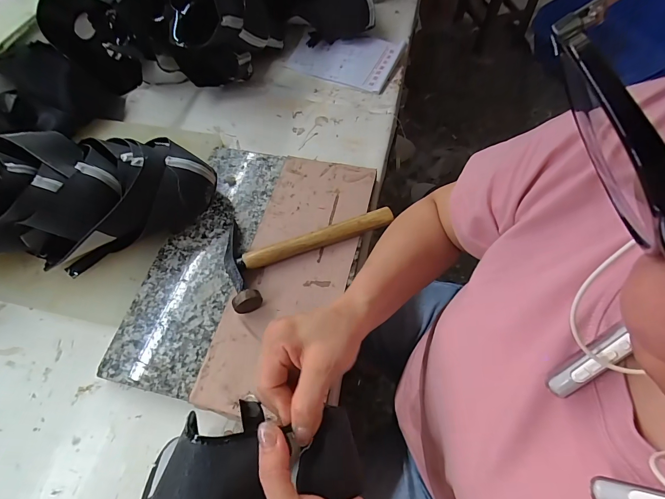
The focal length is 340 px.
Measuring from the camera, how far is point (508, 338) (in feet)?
0.77

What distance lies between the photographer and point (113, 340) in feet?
1.39

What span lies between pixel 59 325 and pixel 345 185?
44.7 centimetres

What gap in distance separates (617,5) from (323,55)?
2098 millimetres

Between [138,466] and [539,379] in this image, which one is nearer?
[539,379]

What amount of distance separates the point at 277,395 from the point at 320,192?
33.1cm

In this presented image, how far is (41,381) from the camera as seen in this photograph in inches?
16.81

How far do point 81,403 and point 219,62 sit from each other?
576 millimetres

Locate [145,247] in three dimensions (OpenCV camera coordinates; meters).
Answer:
(-0.265, -0.003, 0.478)

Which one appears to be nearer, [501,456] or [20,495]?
[501,456]

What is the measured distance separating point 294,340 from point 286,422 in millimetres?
60

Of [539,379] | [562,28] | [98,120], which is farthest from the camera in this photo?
[562,28]

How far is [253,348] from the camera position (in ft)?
1.35

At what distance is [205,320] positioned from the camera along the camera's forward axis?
431 mm

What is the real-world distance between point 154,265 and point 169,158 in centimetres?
15.0

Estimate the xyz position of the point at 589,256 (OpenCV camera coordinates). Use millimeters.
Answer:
(156, 4, 205)

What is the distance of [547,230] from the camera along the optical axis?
22.8cm

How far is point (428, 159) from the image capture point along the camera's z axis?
1.47 meters

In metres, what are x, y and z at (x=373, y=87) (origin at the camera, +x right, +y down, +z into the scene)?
(0.081, -0.318, 0.663)

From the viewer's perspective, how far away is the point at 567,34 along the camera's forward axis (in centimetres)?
180.9

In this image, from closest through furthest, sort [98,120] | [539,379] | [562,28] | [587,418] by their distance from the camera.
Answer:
[587,418], [539,379], [98,120], [562,28]

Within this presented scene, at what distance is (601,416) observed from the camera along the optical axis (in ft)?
0.59

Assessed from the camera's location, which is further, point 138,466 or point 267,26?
point 267,26
